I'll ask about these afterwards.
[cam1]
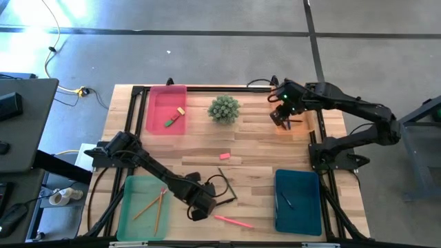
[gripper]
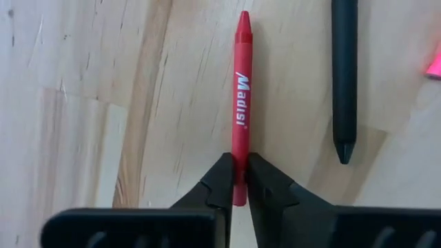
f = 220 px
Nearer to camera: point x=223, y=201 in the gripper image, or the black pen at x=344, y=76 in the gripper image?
point x=223, y=201 in the gripper image
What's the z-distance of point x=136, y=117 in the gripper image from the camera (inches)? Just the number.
3.7
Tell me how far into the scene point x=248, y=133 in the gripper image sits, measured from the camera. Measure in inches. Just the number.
3.5
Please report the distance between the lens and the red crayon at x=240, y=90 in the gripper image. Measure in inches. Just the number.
3.3
